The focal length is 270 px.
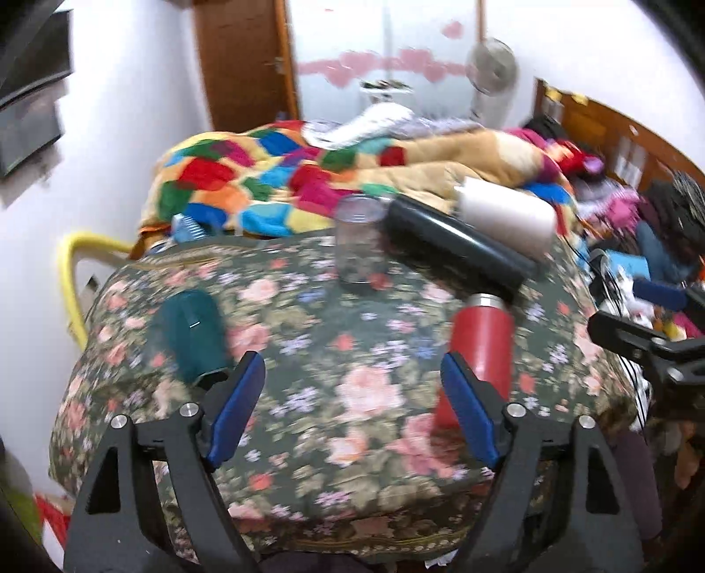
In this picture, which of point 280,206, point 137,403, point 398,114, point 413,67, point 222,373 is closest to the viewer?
point 222,373

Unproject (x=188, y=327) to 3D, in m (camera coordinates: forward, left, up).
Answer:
(0.216, 0.152, -0.040)

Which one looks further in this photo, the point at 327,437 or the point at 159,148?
the point at 159,148

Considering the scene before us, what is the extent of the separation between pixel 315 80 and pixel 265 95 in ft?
2.56

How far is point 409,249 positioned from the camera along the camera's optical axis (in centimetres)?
32.8

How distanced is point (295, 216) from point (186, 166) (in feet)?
1.34

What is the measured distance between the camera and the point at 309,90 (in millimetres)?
1647

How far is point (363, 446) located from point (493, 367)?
12.4cm

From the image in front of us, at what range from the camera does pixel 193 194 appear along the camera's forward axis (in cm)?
57.2

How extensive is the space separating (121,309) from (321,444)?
1.505 ft

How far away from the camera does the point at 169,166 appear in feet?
2.09

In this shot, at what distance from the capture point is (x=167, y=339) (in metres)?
0.22

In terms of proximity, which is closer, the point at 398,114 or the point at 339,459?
the point at 339,459

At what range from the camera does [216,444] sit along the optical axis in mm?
62

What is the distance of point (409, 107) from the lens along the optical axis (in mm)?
1520

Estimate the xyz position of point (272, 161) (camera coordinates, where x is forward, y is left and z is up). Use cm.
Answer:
(80.6, 26.9, 40.4)

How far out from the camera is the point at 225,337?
0.24m

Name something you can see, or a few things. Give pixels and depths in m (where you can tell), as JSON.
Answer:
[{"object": "red flask", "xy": [480, 348], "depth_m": 0.190}, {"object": "clear glass", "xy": [357, 240]}, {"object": "dark green cup", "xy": [191, 335], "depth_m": 0.212}, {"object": "black tumbler", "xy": [458, 245], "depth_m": 0.274}, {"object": "white bottle", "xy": [507, 213], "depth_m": 0.285}]
